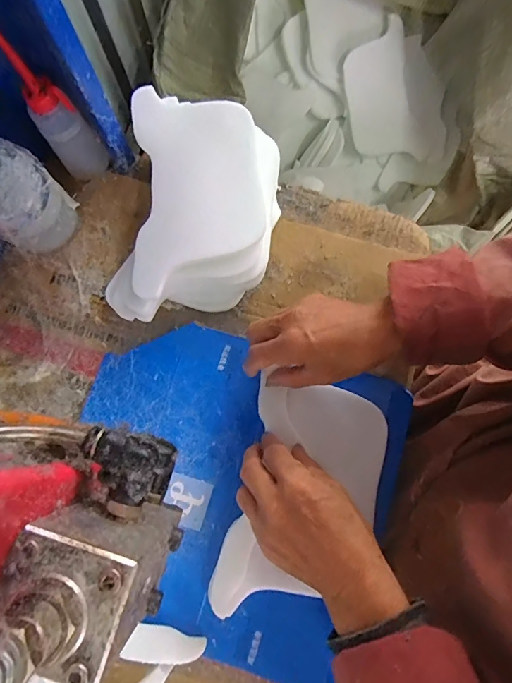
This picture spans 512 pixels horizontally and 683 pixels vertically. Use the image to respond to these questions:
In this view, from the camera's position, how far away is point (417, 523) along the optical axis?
0.391 meters

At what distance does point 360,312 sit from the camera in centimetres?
35.8

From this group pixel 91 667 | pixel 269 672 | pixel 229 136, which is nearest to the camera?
pixel 91 667

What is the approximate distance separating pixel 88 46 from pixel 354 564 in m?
0.756

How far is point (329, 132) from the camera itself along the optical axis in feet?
2.676

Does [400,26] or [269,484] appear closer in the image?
[269,484]

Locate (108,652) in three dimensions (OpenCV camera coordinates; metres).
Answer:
(-0.040, 0.084, 0.111)

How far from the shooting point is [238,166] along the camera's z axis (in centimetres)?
44.6

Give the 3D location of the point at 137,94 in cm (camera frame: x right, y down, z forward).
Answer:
(-13.7, -28.5, 47.6)

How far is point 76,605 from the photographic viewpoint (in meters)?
0.105

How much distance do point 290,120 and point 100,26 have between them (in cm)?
38.1

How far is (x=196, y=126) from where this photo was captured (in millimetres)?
460

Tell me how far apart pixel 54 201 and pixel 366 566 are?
444 mm

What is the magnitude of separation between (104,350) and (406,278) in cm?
31.9

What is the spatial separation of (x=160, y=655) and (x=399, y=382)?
0.337 m

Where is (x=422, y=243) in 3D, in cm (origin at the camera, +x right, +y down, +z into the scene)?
(19.5, -11.5, 48.3)

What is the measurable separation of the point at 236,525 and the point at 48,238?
0.354 meters

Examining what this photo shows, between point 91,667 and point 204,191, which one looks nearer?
point 91,667

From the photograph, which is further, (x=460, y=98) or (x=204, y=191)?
(x=460, y=98)

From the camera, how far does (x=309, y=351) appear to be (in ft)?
1.140

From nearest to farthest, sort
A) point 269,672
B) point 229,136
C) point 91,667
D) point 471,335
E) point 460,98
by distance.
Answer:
1. point 91,667
2. point 471,335
3. point 269,672
4. point 229,136
5. point 460,98

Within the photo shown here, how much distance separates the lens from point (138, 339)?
451 mm

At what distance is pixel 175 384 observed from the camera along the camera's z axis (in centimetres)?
43.6
